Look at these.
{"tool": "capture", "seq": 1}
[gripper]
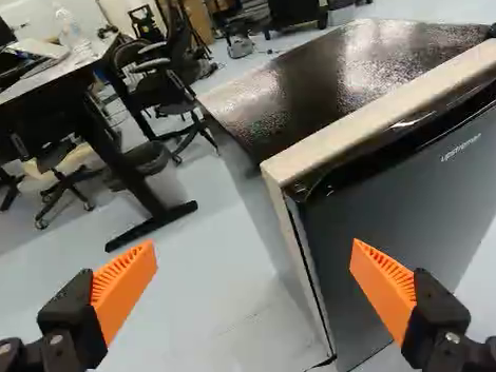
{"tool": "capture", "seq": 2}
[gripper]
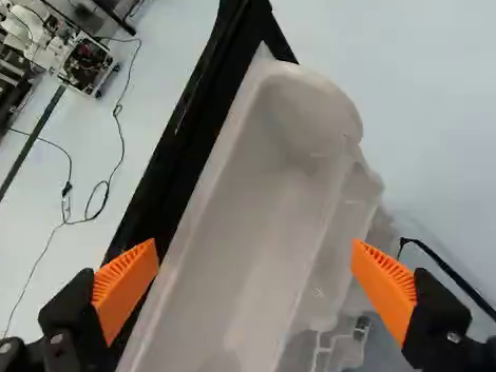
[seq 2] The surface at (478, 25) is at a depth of 0.84 m.
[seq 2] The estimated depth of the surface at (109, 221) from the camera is 1.72 m.
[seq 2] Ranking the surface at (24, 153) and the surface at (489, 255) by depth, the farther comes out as the surface at (24, 153).
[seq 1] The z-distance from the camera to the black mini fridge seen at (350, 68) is 0.42 m.
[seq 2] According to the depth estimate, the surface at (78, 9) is 2.68 m from the camera.
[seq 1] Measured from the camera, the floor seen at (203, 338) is 0.95 m away.
